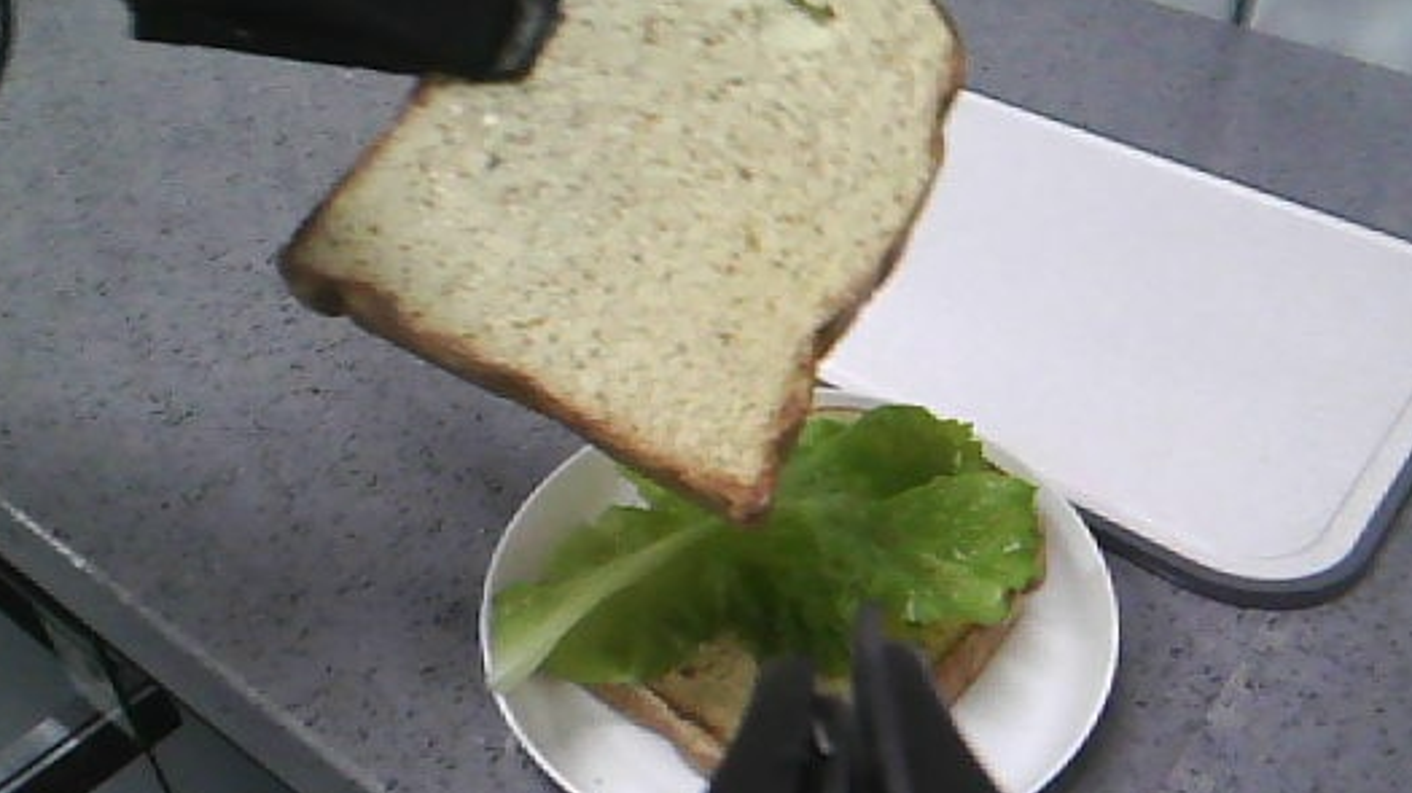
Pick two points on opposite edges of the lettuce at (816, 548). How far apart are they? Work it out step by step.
Real span ≈ 15.8 cm
Endpoints: (493, 655), (1022, 481)
Span in the image = √((1022 - 493)² + (655 - 481)²) = 557 px
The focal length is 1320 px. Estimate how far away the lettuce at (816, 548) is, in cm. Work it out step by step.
Depth = focal length × real span / span in the image = 1320 × 15.8 / 557 = 37.4 cm
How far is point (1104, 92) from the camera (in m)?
0.695
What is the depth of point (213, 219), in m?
0.566
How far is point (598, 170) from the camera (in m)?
0.285
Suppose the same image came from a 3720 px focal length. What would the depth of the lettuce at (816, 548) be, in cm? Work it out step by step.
Depth = focal length × real span / span in the image = 3720 × 15.8 / 557 = 105.5 cm
